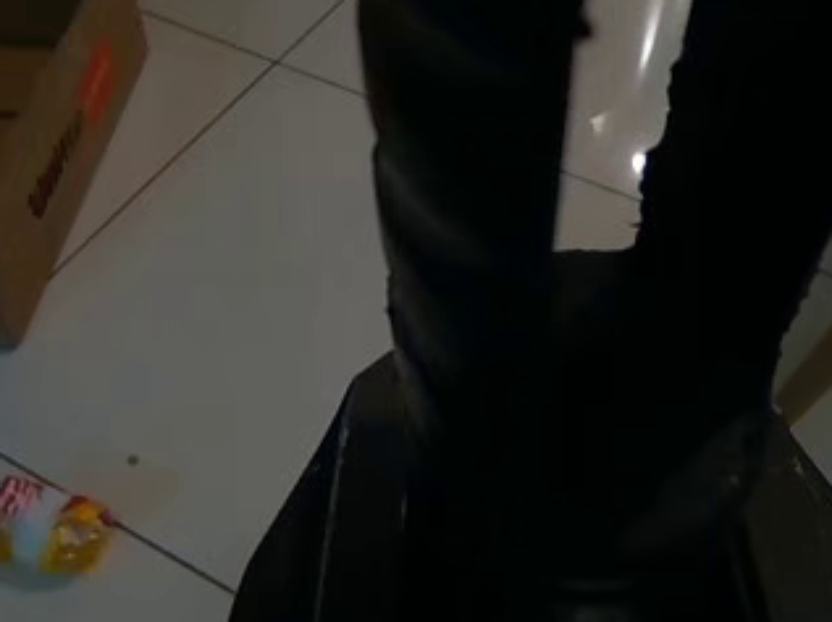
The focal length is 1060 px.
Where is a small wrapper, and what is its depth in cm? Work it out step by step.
Position in the image: (53, 534)
Opposite edges: (42, 571), (57, 491)
Size in pixels = √((57 - 42)² + (571 - 491)²) = 81 px
Actual size ≈ 6.1 cm
Distance = focal length · actual size / size in pixels = 1060 · 6.1 / 81 = 79.8 cm
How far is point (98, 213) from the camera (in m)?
1.119
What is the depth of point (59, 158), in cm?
105.6
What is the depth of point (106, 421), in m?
0.953
